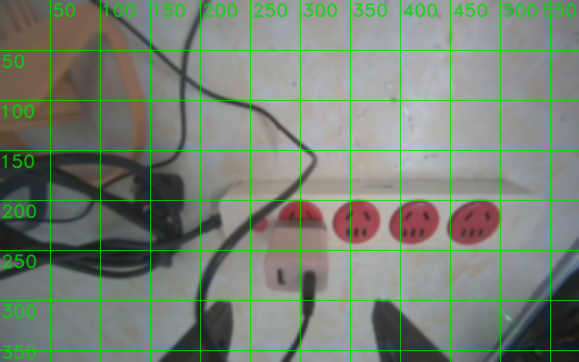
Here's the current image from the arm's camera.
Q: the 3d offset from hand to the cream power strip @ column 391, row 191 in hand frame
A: right by 75 mm / up by 16 mm / forward by 81 mm
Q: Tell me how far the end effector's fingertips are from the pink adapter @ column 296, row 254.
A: 36 mm
